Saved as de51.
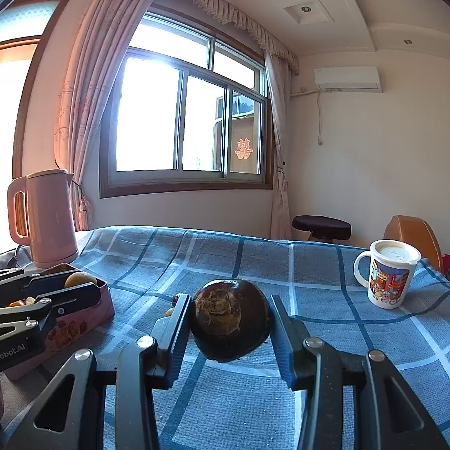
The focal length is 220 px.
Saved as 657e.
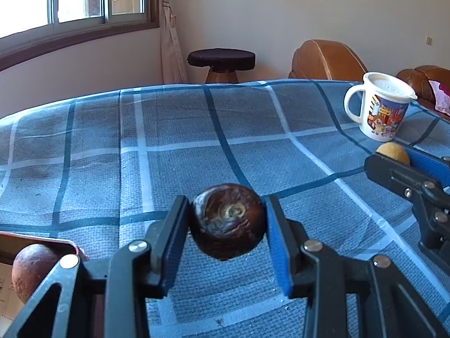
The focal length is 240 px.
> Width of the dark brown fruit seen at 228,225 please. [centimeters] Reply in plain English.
Probably around 3.8 centimetres.
